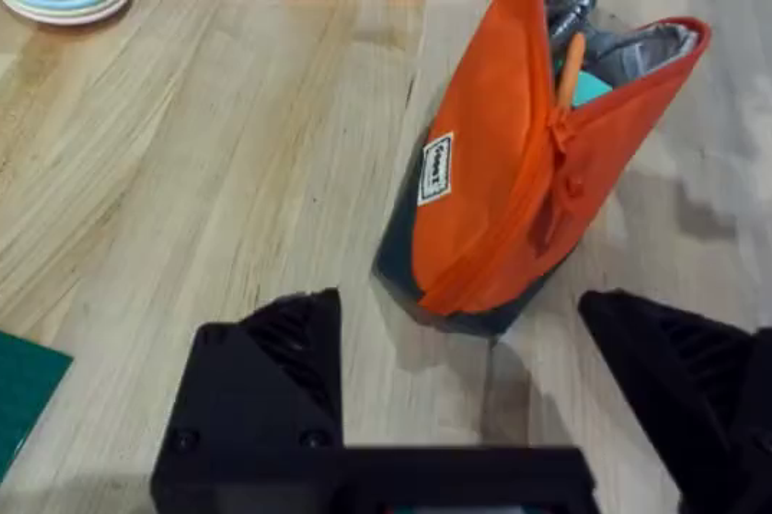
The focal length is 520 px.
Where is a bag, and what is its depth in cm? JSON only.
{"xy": [525, 157], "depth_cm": 21.4}
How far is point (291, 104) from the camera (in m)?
0.322
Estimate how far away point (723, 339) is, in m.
0.129
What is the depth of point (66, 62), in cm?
30.6
